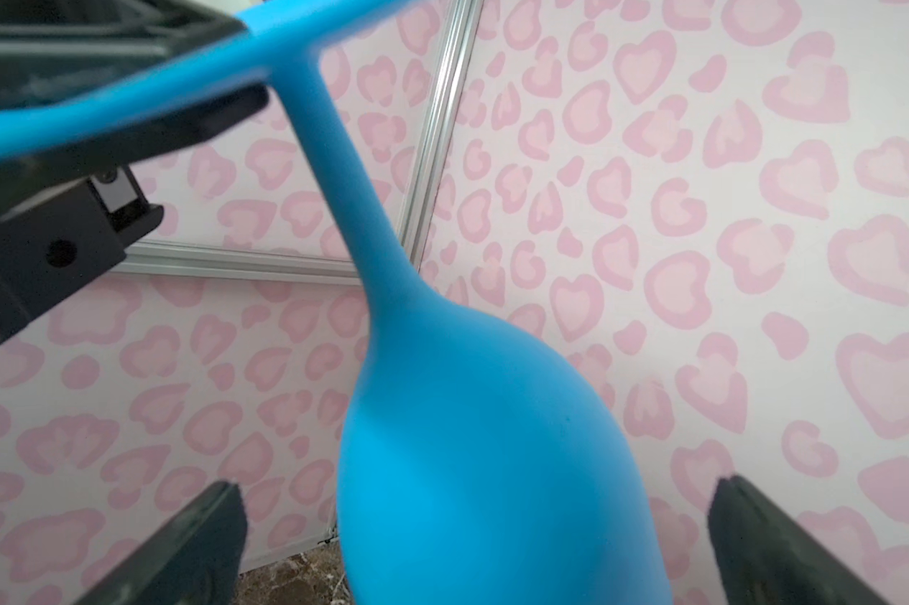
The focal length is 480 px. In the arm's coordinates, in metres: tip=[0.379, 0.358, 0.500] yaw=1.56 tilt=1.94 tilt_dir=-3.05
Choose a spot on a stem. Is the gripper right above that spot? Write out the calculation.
Stem: at (390, 280)
Going straight down, the gripper lands at: (470, 507)
Offset right in the image ≈ -0.024 m
Offset up in the image ≈ -0.007 m, ignoring height (the point only appears above the landing spot because of the viewpoint)
Image right, in the arm's axes = (cos(yaw), sin(yaw)) = (cos(1.56), sin(1.56)) = (0.011, 1.000)
Image up, in the arm's axes = (-sin(yaw), cos(yaw)) = (-1.000, 0.011)
Move = offset right × image right + offset up × image up = -0.024 × (0.011, 1.000) + (-0.007) × (-1.000, 0.011) = (0.007, -0.024) m
Goal = tip + move = (0.379, 0.358) + (0.007, -0.024) = (0.386, 0.334) m
Distance to move = √(0.007² + (-0.024)²) = 0.025 m
Lined up (within 0.02 m)? 0.025 ≥ 0.02, so no
